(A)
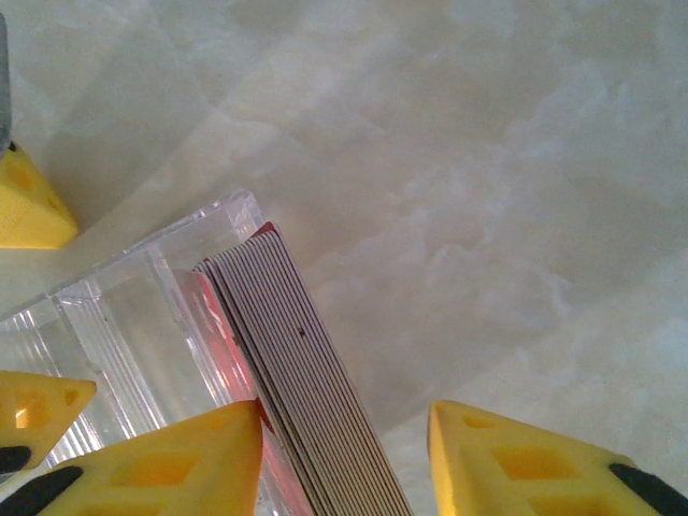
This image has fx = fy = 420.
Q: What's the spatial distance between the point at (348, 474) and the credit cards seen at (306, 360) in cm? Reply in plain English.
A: They're about 2.7 centimeters apart.
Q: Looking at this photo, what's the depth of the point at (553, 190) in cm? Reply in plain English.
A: Estimated at 16.7 centimeters.
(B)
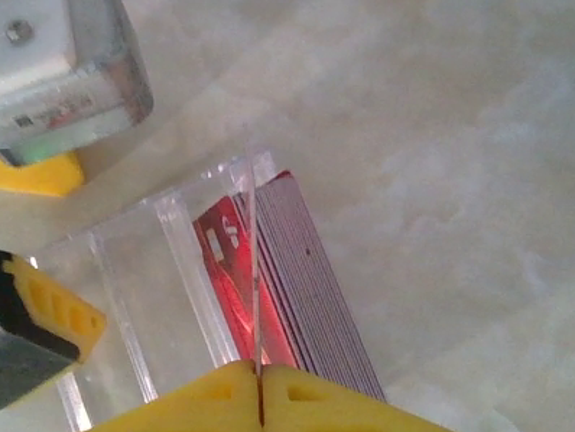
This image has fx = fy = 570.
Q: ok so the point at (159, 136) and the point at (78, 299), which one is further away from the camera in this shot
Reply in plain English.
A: The point at (159, 136) is more distant.
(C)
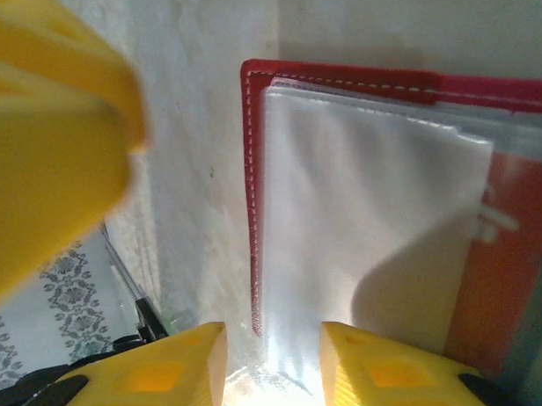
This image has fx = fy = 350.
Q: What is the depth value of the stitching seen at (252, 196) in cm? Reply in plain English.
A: 12.5 centimeters from the camera.
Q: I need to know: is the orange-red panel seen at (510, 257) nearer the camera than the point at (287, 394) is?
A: Yes.
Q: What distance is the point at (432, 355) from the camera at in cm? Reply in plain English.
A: I'd say 7.0 centimeters.
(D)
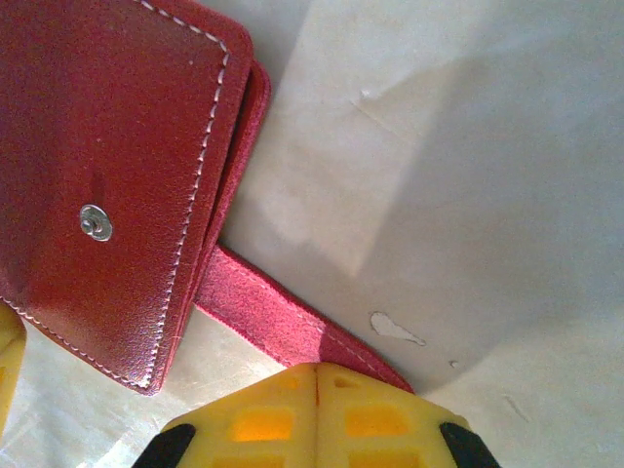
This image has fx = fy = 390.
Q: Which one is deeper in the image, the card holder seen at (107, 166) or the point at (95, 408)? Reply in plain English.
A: The point at (95, 408) is deeper.
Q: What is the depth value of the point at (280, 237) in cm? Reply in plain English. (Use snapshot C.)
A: Estimated at 11.3 centimeters.
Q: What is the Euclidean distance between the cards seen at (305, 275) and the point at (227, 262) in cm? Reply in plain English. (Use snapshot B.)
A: I get 3.0 centimeters.
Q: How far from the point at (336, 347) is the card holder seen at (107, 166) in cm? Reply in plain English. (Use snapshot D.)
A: Around 6.3 centimeters.
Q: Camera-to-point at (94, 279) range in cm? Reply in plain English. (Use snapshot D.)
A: Estimated at 9.7 centimeters.
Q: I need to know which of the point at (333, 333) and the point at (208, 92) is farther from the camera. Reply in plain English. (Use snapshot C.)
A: Probably the point at (208, 92).
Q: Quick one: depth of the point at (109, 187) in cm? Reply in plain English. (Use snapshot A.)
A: It's roughly 16.9 centimeters from the lens.
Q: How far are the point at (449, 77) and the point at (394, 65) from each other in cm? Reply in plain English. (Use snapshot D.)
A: About 0.9 centimeters apart.
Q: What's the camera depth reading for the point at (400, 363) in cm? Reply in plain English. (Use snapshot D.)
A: Estimated at 8.3 centimeters.
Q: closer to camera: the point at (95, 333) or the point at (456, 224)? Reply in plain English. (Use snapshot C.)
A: Going with the point at (456, 224).
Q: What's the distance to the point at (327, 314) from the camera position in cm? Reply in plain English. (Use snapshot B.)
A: 16.5 centimeters.
